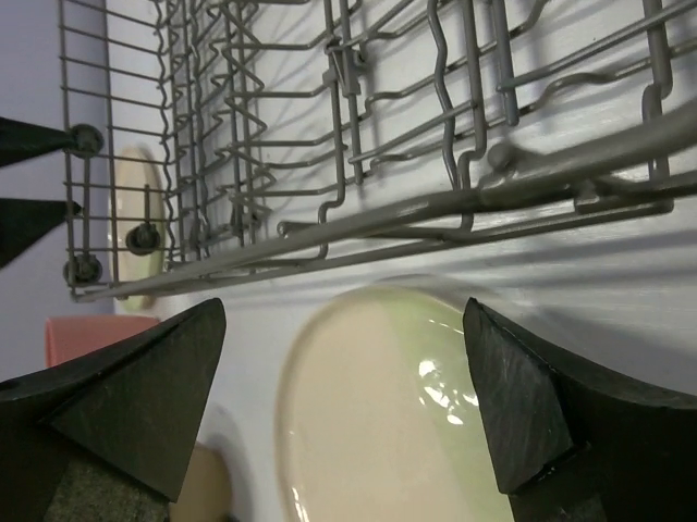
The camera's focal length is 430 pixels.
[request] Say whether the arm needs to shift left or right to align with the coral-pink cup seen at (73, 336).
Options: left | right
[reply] left
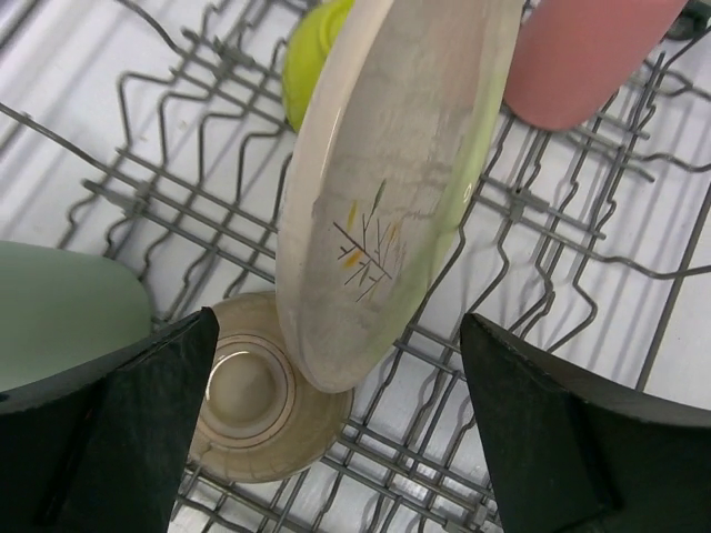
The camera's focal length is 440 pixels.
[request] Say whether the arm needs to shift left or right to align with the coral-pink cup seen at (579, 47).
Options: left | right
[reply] right
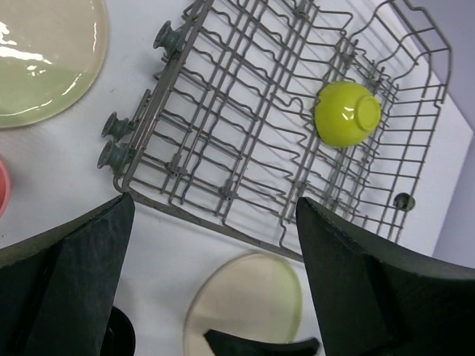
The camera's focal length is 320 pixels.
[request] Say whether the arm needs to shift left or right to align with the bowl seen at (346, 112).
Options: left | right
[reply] right
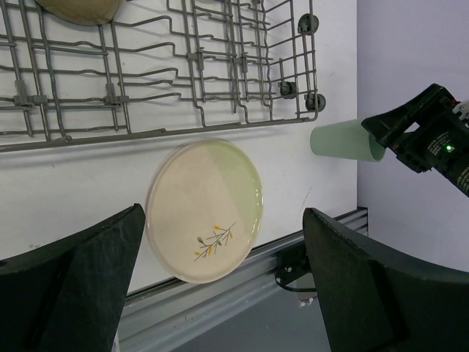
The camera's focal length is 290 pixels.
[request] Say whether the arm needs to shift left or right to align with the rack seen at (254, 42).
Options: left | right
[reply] right
